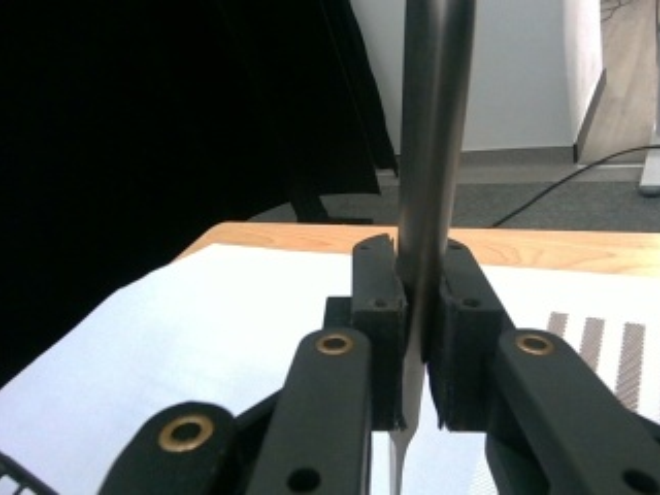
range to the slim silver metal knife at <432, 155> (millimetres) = 73
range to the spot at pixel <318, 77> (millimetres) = 1395
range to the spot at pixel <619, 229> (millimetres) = 1275
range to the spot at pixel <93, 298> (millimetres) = 1327
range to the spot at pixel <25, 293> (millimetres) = 1196
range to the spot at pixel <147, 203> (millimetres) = 1415
